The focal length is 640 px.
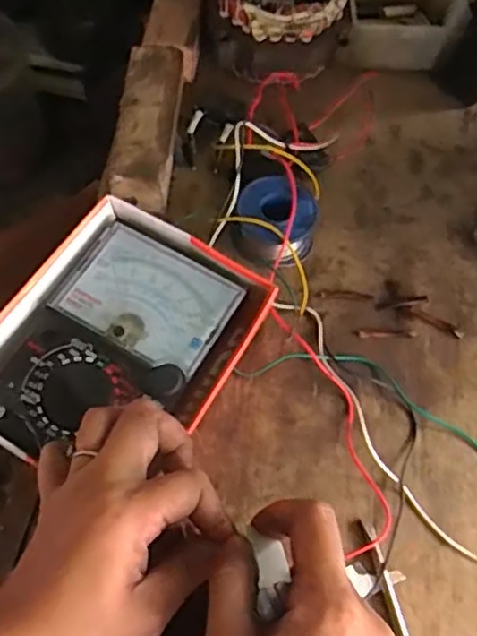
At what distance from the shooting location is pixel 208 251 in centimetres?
40.1

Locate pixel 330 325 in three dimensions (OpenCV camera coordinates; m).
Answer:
(0.060, 0.005, 0.424)

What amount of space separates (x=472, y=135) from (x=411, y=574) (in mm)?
335

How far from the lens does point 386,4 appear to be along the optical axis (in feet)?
1.766

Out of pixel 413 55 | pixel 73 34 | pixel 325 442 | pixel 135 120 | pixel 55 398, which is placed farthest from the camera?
pixel 73 34

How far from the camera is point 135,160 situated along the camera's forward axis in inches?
16.84

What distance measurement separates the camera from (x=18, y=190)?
0.856 m

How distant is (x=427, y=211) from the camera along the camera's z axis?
47.5 centimetres

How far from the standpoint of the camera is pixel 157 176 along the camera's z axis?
0.424 metres

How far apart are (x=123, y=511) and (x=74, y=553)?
26 mm

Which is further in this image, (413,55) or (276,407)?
(413,55)

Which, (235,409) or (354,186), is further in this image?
(354,186)

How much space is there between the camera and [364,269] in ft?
1.465

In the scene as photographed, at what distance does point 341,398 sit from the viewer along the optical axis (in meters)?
0.401

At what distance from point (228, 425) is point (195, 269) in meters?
0.099

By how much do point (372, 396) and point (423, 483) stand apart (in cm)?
5.8

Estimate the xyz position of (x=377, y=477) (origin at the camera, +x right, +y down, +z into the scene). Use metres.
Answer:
(0.081, 0.094, 0.382)

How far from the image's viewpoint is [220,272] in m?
0.400

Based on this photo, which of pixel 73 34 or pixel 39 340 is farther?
pixel 73 34

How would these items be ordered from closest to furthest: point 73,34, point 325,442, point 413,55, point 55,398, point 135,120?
point 55,398 → point 325,442 → point 135,120 → point 413,55 → point 73,34

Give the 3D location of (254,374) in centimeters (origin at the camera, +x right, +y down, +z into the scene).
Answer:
(1.0, 3.6, 40.2)

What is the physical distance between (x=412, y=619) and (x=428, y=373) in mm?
144

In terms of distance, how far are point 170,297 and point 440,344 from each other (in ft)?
0.585
